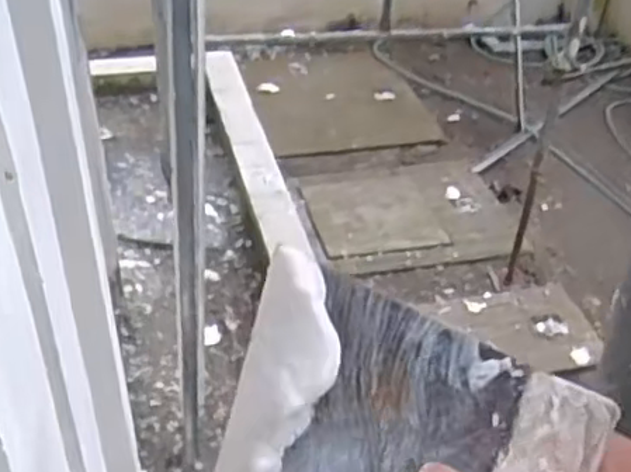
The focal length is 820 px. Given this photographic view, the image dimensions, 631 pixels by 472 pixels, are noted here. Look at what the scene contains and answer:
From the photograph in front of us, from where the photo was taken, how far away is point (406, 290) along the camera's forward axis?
283.9cm

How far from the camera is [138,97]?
279.5 centimetres

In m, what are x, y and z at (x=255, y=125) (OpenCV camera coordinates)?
(-0.181, -0.331, 2.511)

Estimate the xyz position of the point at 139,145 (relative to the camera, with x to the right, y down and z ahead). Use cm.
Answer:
(-53.2, -27.3, 253.8)

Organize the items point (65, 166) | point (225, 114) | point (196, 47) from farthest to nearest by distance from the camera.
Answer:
point (225, 114) > point (196, 47) > point (65, 166)

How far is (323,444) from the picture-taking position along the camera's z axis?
208 mm

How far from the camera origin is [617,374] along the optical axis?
34.4 centimetres

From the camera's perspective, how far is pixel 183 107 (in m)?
1.414

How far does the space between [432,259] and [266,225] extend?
911mm

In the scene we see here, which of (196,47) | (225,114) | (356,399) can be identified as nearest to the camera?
(356,399)

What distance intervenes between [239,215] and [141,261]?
1.021 ft

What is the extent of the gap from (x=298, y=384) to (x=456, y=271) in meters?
2.729

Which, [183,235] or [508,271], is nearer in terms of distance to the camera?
[183,235]

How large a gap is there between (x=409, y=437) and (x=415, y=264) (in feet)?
8.877

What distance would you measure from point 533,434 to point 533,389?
1.2 cm

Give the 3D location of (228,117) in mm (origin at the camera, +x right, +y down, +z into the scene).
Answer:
(-266, -362, 2556)

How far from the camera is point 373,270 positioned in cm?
287.2

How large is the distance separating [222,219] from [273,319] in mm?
2129

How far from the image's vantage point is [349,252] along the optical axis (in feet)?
9.506

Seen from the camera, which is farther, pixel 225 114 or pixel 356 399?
pixel 225 114

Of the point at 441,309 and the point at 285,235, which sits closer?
the point at 285,235

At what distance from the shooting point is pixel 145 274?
2.141m

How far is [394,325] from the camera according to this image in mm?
210
